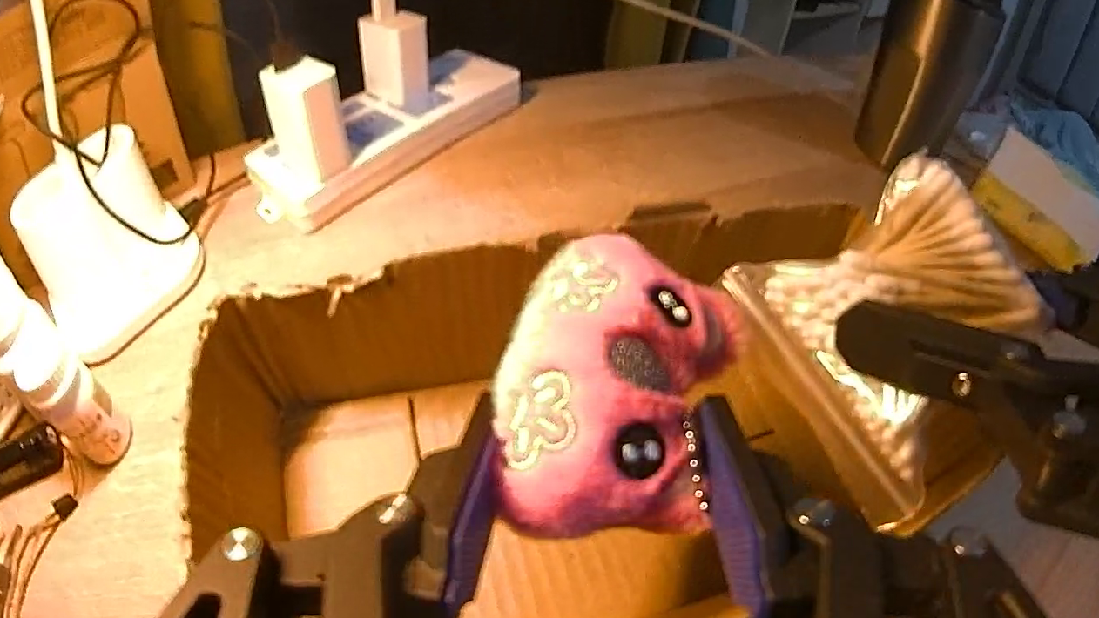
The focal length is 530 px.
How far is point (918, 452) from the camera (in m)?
0.12
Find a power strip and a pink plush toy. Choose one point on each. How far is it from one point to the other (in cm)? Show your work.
Power strip: at (473, 90), depth: about 33.8 cm
Pink plush toy: at (613, 337), depth: about 11.0 cm
Gap across the image: about 16.4 cm
Depth gap = 33.8 - 11.0 = 22.8 cm
Straight-line distance = sqrt(gap across the image^2 + depth gap^2) = sqrt(16.4^2 + 22.8^2) = 28.1 cm
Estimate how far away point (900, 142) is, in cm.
34.9
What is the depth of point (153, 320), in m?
0.21
